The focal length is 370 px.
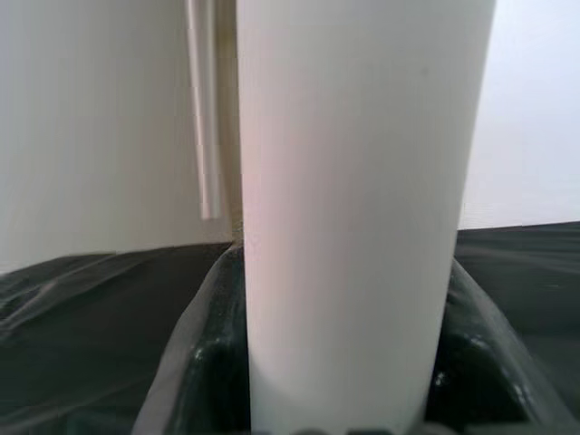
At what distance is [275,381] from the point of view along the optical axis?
2.25 inches

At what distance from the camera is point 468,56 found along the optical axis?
52mm

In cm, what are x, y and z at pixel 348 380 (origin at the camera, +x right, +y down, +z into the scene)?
(0.9, 2.6, 5.6)

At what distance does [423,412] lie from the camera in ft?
0.202

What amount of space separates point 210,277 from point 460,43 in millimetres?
57

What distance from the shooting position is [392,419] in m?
0.059

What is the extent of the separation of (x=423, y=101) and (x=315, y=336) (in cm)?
3.7

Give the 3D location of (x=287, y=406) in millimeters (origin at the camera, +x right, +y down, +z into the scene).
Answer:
(0, 31, 58)

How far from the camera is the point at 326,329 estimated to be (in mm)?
54

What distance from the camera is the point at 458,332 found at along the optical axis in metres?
0.060

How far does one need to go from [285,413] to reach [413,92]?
53 mm

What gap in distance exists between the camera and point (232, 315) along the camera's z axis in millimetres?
61

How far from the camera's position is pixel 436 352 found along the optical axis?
0.061 metres

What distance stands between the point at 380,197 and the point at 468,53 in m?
0.024

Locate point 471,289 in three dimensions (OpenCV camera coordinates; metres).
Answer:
(0.034, 0.015, 0.067)

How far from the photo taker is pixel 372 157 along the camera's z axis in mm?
53

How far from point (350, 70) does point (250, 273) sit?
0.108ft
